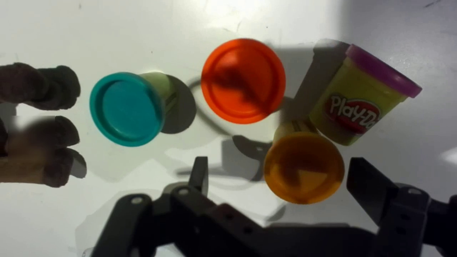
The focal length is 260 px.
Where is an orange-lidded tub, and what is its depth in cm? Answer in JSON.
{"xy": [304, 175], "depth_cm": 17.5}
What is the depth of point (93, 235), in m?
0.30
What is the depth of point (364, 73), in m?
0.15
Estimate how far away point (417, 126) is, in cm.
20.2
